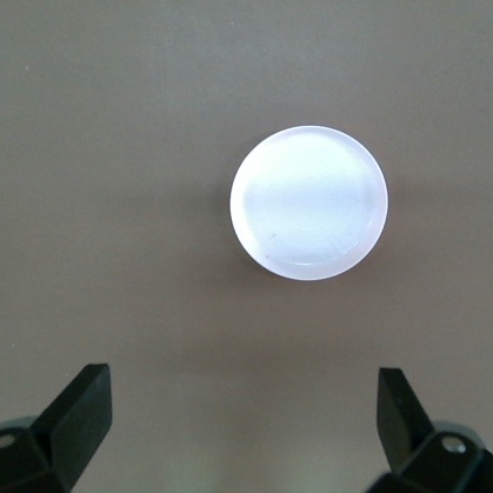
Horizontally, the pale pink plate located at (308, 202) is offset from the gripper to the right.
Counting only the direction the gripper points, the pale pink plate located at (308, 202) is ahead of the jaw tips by 38.8 cm.
